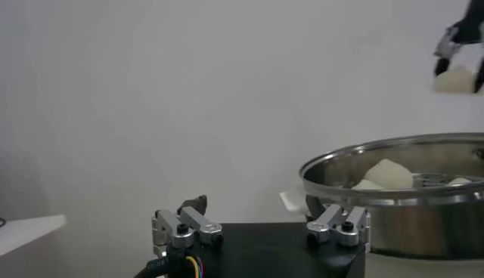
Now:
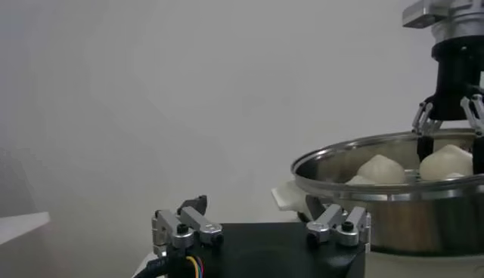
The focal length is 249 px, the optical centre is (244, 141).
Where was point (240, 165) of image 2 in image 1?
[248, 169]
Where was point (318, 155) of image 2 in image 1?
[326, 160]
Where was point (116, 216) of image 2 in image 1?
[127, 219]
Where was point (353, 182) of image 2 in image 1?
[360, 187]
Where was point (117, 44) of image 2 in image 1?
[128, 51]
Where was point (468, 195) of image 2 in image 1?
[473, 200]
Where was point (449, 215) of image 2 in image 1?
[455, 220]
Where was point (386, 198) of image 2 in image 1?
[392, 203]
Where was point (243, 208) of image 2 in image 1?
[250, 212]
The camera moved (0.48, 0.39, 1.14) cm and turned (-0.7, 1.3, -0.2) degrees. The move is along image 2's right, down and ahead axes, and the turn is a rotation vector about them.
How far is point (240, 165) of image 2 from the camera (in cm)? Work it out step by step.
Match in image 1: (248, 169)
Lens distortion: small
Without the rotation = (248, 169) rotated by (0.7, -1.3, 0.2) degrees = (242, 166)
Shift in x = 242 - 240 = 2 px, too small to triangulate
Depth ≈ 68.8 cm
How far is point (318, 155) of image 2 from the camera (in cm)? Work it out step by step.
Match in image 1: (326, 160)
Lens distortion: small
Without the rotation = (326, 160) rotated by (0.7, -1.3, 0.2) degrees = (320, 157)
Shift in x = 320 - 318 = 2 px, too small to triangulate
Depth ≈ 46.7 cm
